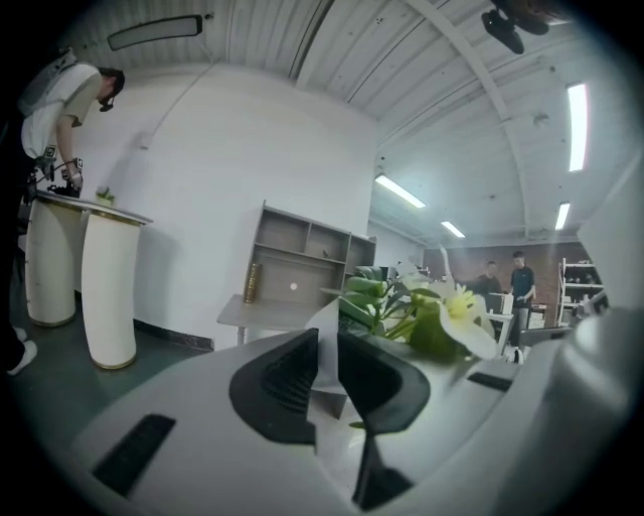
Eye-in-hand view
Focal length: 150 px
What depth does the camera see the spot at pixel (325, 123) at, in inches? Roughly 45.5 in.
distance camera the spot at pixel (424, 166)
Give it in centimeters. Roughly 203.8 cm.
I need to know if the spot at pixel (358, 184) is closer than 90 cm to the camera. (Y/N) N.
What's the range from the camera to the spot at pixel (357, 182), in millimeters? Roughly 1288 mm.
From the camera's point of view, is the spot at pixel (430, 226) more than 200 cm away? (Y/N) Y.
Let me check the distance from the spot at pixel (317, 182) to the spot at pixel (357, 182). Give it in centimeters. Roughly 40.6 cm.
